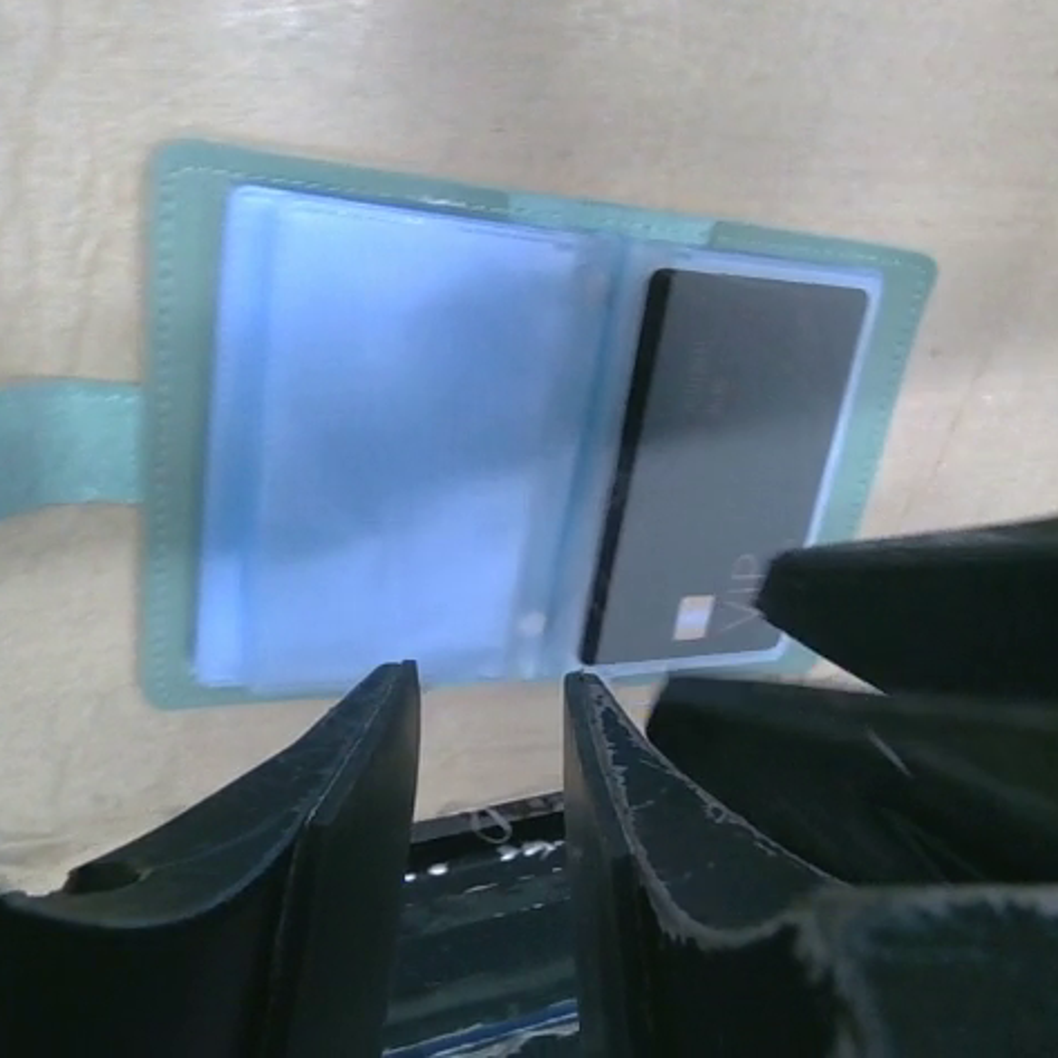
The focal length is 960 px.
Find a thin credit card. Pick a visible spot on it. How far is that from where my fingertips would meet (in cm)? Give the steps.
Where the fingertips would meet: pixel (488, 688), depth ≈ 14.8 cm
Thin credit card: pixel (745, 341), depth ≈ 20.1 cm
Ahead = object depth - fingertip depth = 20.1 - 14.8 = 5.3 cm
Right of the fingertips ≈ 5.1 cm
Down from the fingertips ≈ -6.4 cm
Distance = sqrt(ahead^2 + right^2 + down^2) = sqrt(5.3^2 + 5.1^2 + (-6.4)^2) = 9.7 cm
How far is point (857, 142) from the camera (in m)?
0.194
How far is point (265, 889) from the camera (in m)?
0.068
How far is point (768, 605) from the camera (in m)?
0.158
